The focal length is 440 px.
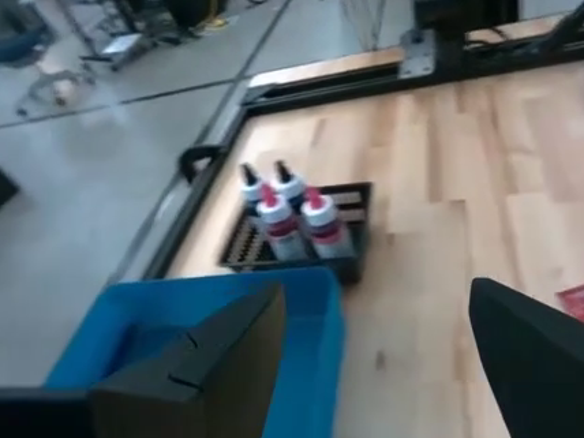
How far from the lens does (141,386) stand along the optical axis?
0.195ft

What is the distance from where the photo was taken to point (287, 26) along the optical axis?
12.929ft

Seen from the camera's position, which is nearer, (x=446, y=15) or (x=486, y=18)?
(x=446, y=15)

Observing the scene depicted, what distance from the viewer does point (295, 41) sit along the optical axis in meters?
3.611

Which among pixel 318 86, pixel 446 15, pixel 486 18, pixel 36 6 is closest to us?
pixel 446 15

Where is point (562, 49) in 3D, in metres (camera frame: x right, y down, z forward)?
(0.402, -0.252, 0.613)

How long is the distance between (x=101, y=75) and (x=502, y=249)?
15.757 ft

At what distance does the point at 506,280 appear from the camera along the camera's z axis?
0.393 m

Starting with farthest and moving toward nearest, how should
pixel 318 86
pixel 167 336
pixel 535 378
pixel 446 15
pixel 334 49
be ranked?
pixel 334 49
pixel 318 86
pixel 446 15
pixel 167 336
pixel 535 378

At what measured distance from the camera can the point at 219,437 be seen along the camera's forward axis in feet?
0.216

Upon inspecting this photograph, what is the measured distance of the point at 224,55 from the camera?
3887mm

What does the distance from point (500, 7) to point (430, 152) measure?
562 mm

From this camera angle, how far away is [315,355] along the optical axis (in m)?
0.406

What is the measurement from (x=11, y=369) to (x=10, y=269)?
72.1 cm

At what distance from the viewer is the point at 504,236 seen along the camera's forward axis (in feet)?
1.409

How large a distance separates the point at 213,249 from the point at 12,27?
4.348m

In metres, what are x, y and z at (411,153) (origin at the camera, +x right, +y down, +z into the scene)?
(0.162, -0.088, 0.582)

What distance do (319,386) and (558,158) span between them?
386 mm

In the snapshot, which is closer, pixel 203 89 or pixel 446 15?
pixel 446 15

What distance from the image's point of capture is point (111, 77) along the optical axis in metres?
4.379

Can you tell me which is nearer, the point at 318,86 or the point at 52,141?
the point at 318,86

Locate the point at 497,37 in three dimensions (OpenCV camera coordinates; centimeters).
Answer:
(34.6, -30.7, 70.8)

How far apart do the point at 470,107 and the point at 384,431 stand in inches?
18.46
